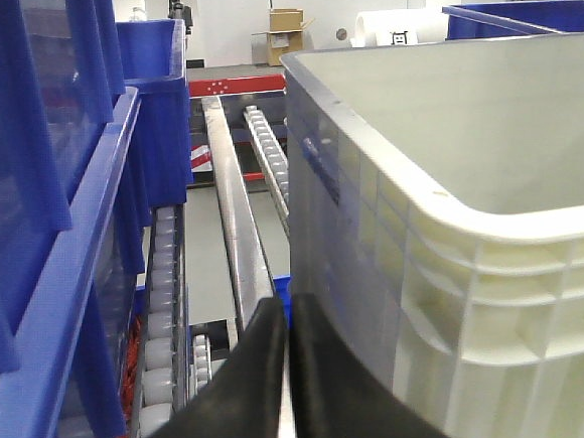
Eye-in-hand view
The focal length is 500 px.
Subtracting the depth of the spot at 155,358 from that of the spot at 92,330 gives -146mm.
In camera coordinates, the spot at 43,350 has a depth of 177mm.
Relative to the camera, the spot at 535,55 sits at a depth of 421mm.
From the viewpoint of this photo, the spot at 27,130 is 224mm away.
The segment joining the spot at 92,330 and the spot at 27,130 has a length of 115mm.
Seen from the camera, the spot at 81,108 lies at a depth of 355mm.
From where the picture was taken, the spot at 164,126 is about 599mm away.
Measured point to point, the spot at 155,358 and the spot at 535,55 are 409mm apart.
